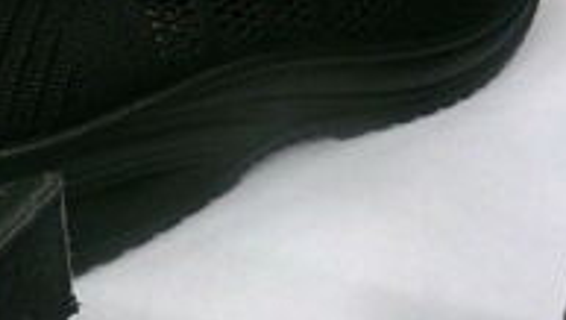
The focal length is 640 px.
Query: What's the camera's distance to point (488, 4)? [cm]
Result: 21.7 cm
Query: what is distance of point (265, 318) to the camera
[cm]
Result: 15.1 cm
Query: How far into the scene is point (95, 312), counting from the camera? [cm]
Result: 15.0 cm
